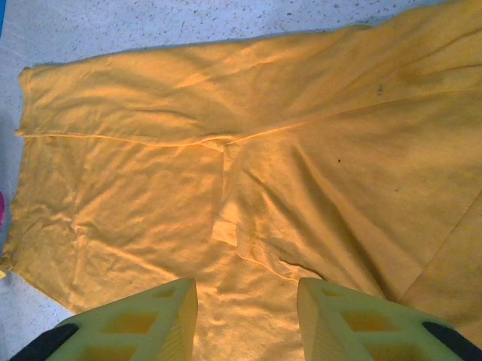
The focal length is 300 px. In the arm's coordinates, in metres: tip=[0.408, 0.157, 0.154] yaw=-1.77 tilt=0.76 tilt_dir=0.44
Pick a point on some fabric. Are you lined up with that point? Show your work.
Fabric: pixel (303, 154)
Going straight down, the gripper lands at: (341, 251)
Gap right in the image ≈ -0.023 m
Gap up in the image ≈ 0.074 m
Image right, in the arm's axes = (cos(yaw), sin(yaw)) = (cos(-1.77), sin(-1.77)) = (-0.198, -0.980)
Image up, in the arm's axes = (-sin(yaw), cos(yaw)) = (0.980, -0.198)
Move = gap right × image right + gap up × image up = -0.023 × (-0.198, -0.980) + 0.074 × (0.980, -0.198) = (0.077, 0.008) m
Target = tip + move = (0.408, 0.157) + (0.077, 0.008) = (0.485, 0.165) m
Length of the move = √(0.077² + 0.008²) = 0.077 m
Lined up (within 0.02 m)? 0.077 ≥ 0.02, so no
